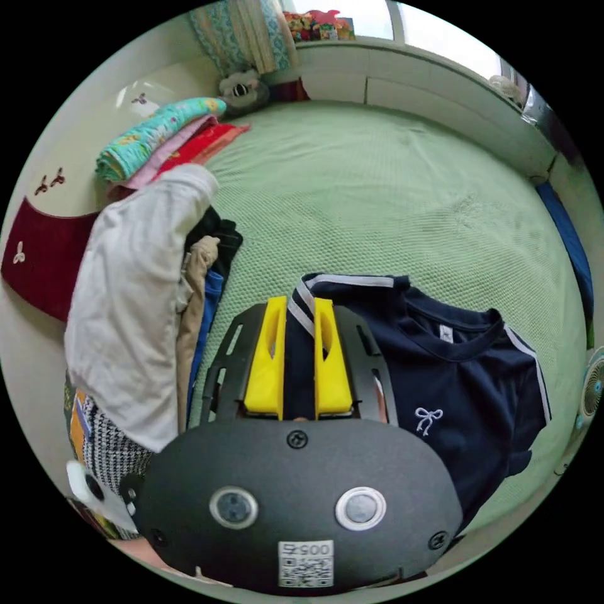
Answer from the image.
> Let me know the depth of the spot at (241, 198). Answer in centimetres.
approximately 33.7 cm
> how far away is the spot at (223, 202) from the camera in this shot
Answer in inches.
approximately 13.6 in
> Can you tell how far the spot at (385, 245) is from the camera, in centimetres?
approximately 24.8 cm
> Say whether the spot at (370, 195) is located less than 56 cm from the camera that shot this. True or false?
true
